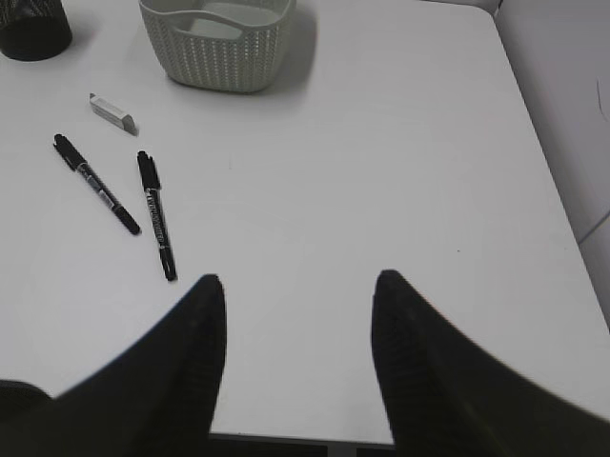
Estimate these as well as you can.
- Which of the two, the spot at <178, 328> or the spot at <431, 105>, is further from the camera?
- Comparing the spot at <431, 105> and the spot at <178, 328>, the more distant object is the spot at <431, 105>.
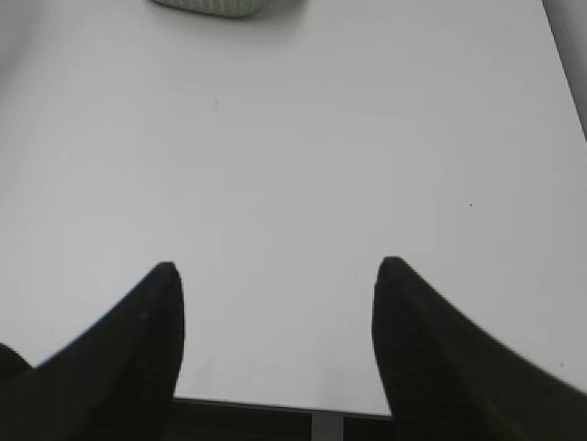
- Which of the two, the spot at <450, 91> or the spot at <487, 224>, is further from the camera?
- Comparing the spot at <487, 224> and the spot at <450, 91>, the more distant object is the spot at <450, 91>.
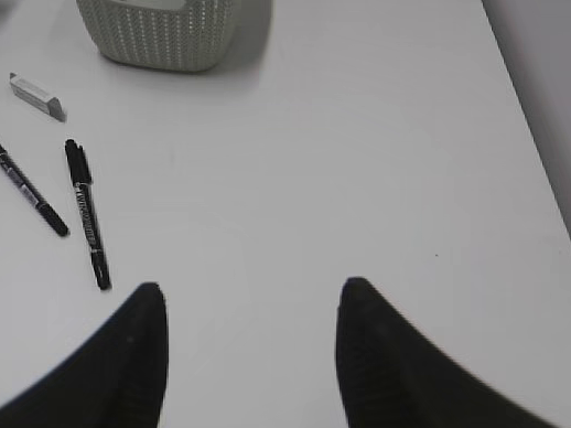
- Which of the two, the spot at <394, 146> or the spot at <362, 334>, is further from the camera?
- Comparing the spot at <362, 334> and the spot at <394, 146>, the more distant object is the spot at <394, 146>.
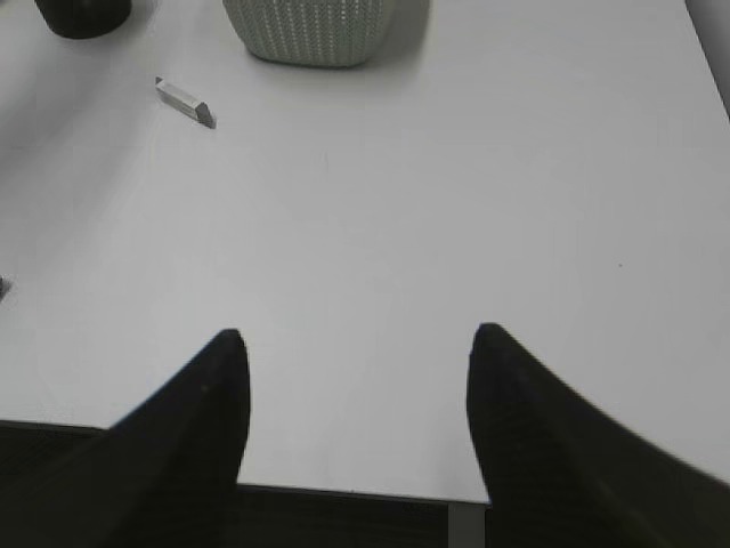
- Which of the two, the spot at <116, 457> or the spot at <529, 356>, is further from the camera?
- Comparing the spot at <529, 356> and the spot at <116, 457>, the more distant object is the spot at <529, 356>.
